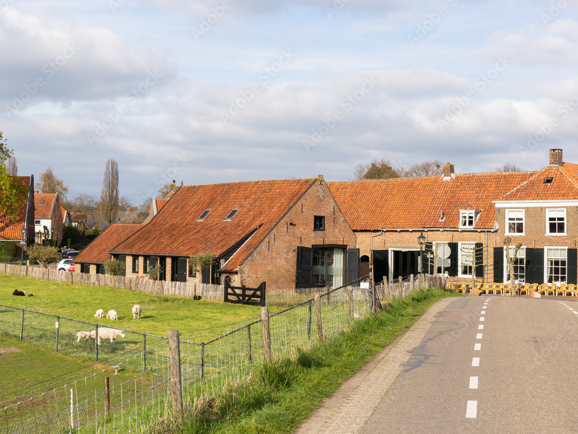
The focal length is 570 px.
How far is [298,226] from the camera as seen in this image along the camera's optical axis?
34683 mm

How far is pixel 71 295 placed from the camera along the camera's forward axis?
107 ft

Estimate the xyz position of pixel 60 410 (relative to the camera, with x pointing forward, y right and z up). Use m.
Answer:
(13.19, -5.27, -4.46)

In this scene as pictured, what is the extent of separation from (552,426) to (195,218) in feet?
114

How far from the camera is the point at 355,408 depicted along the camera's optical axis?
8.71m

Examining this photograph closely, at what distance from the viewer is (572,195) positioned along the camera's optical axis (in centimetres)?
3668

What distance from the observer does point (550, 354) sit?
1259cm

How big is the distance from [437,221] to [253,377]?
3390cm

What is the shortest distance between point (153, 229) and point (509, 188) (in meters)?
26.1

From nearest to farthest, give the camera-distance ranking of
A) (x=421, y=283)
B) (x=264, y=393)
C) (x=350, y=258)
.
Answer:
(x=264, y=393) < (x=421, y=283) < (x=350, y=258)

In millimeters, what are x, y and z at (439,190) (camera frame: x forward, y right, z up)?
(43844, 11660, 2008)

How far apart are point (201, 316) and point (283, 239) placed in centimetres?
969

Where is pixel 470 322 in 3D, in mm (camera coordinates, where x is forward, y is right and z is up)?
(18079, 5785, -3360)

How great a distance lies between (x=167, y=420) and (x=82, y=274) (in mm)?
32130

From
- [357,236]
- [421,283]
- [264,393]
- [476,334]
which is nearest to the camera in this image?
[264,393]

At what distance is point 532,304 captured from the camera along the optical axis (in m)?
24.8

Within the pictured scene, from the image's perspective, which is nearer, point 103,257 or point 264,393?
point 264,393

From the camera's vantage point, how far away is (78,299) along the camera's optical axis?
102 feet

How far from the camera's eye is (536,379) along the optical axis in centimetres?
1029

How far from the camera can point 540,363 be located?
11624 millimetres

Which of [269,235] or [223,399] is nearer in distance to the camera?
[223,399]

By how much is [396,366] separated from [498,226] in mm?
30227

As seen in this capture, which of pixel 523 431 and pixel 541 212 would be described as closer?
pixel 523 431
